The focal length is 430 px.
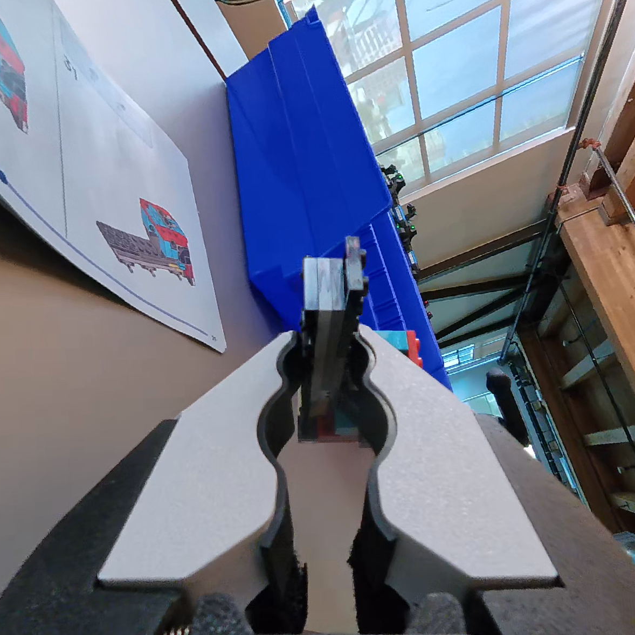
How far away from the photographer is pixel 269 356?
0.116 m

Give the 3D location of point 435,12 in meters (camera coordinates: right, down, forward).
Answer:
(0.792, -1.946, 3.156)

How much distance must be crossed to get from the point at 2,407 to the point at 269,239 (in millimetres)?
216

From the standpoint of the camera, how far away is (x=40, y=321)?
126 mm

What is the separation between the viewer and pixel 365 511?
3.10 inches

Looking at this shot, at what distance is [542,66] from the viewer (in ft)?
12.290

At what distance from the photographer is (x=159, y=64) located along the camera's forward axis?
0.993ft

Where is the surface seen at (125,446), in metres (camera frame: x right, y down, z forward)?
(-0.060, 0.042, 0.134)

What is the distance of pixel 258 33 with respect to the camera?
2.838 metres

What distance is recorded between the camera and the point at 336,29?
10.119 ft

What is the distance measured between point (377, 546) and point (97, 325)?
12.0 cm

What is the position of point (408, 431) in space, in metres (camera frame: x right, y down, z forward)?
(0.019, 0.025, 0.088)

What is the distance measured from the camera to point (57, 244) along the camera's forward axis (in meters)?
0.135

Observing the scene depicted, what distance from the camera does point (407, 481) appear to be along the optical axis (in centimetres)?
7.5
